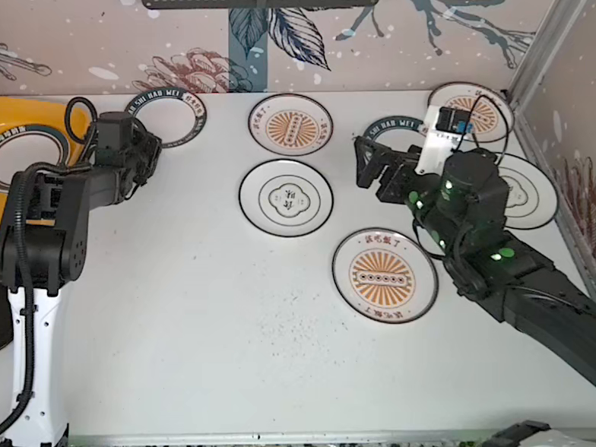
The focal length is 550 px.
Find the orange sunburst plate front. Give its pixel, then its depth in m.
(385, 274), 0.951 m
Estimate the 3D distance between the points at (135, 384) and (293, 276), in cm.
30.7
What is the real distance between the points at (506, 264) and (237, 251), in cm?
49.3
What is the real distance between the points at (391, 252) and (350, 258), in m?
0.073
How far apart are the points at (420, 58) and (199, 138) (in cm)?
51.4
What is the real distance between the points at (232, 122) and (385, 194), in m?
0.517
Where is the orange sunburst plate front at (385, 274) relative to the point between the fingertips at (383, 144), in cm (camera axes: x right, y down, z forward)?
4.4, 22.3, 14.4
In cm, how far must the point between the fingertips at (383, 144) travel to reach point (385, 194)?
11.1
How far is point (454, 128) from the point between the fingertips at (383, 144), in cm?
13.7
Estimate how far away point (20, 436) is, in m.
0.646
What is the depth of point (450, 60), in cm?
120.5
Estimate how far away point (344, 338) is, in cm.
88.9
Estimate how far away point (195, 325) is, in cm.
89.9
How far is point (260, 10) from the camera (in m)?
1.111
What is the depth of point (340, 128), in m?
1.173
